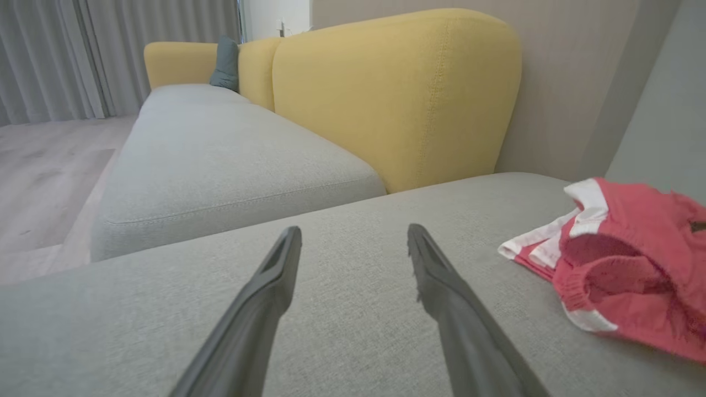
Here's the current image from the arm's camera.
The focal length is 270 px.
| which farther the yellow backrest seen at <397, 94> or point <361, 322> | yellow backrest seen at <397, 94> |
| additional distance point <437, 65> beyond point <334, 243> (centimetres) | 23.6 |
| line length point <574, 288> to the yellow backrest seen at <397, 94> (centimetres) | 51.4 |
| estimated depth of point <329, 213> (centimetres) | 36.9 |
